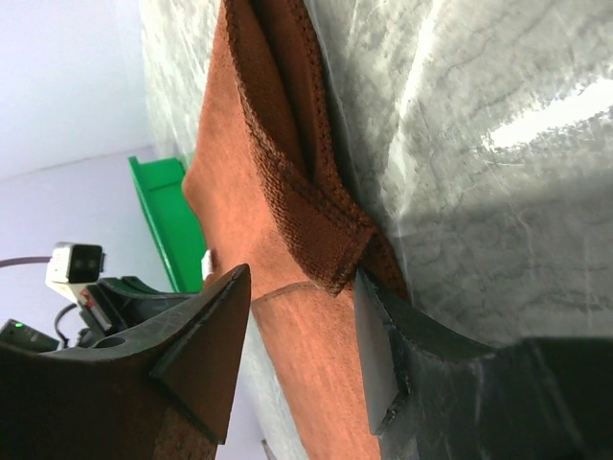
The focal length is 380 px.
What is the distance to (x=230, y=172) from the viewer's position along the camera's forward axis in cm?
26.9

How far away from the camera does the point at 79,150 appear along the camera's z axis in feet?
2.402

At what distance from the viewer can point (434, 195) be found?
4.31 inches

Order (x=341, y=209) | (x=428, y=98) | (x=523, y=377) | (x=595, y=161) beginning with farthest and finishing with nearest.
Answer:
(x=341, y=209)
(x=428, y=98)
(x=595, y=161)
(x=523, y=377)

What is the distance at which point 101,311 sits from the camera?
1.187ft

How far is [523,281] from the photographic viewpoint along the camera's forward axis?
9.2 centimetres

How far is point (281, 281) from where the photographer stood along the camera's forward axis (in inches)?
9.25

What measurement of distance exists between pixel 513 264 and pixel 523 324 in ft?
0.056

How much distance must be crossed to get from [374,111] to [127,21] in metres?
0.421

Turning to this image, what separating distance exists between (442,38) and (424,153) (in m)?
0.030

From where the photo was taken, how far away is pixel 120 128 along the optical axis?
0.695m

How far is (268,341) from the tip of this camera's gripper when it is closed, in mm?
256

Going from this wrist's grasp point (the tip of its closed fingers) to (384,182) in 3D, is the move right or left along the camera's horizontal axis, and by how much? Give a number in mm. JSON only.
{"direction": "right", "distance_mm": 29}

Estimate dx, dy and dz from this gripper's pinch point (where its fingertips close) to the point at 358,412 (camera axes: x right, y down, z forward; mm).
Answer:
(31, 90, 71)

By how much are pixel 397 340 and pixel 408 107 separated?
0.065 meters

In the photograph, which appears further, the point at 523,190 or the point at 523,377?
the point at 523,190

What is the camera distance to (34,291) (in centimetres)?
73.1

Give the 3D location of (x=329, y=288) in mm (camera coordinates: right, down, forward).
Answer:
(6, 24, 147)

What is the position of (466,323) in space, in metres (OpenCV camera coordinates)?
(0.047, 0.029, 0.115)

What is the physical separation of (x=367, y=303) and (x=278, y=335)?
23.8 cm

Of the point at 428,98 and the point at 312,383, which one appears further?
the point at 312,383

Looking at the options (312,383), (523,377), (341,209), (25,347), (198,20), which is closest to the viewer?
(523,377)

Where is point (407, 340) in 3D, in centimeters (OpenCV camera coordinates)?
(1.9, 2.3, 7.6)

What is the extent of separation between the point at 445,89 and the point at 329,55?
5.4cm

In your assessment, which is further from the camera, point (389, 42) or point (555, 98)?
point (389, 42)

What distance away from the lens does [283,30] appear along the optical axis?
5.47 inches

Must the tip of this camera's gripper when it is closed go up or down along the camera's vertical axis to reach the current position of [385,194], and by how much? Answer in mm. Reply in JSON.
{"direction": "up", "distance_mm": 30}
